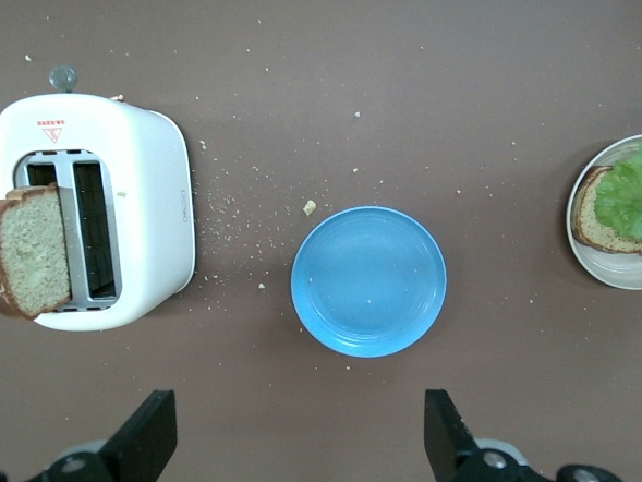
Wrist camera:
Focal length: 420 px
* **camera-to-surface at (586, 182) distance:** 517 millimetres.
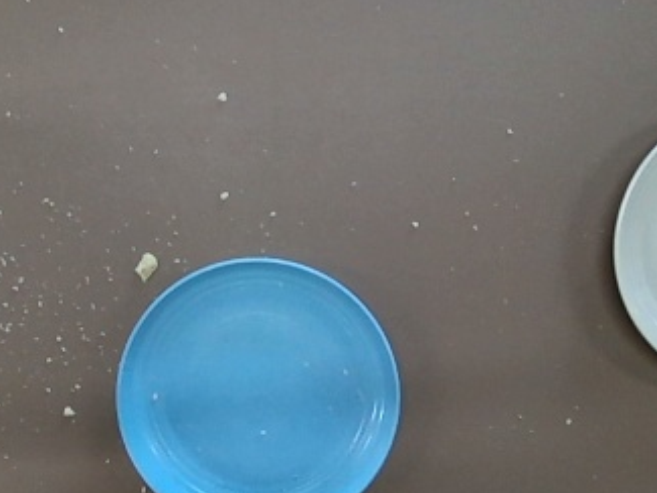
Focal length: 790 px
* **camera-to-surface at (27, 277) distance:** 547 millimetres.
